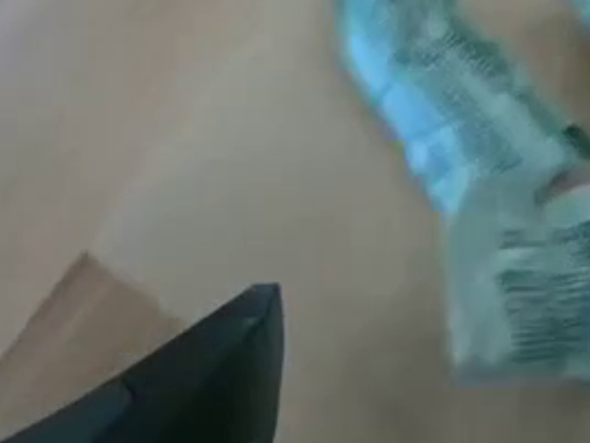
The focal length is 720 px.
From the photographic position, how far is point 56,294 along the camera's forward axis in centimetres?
12.6

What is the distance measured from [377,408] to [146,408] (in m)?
0.05

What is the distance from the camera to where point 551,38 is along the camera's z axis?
0.400 ft

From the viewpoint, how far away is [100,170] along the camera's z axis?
0.422 ft

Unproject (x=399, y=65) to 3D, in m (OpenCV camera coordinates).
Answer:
(0.017, -0.025, 0.113)

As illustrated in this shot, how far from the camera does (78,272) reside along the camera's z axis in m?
0.13

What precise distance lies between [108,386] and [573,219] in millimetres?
76

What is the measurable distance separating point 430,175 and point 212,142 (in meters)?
0.04

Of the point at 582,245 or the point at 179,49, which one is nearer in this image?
the point at 582,245

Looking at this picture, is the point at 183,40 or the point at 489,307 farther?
the point at 183,40

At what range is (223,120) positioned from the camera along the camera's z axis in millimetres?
127

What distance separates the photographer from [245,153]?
0.13 metres

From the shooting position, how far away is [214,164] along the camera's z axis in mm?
126

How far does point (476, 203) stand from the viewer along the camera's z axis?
0.11 m

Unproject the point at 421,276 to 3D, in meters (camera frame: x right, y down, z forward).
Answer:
(0.021, 0.009, 0.118)

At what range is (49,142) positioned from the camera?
13.1cm

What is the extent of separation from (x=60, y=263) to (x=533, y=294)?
7.9 centimetres

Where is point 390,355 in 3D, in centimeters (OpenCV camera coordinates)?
(1.6, 2.2, 11.6)

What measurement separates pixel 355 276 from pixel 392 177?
0.059ft
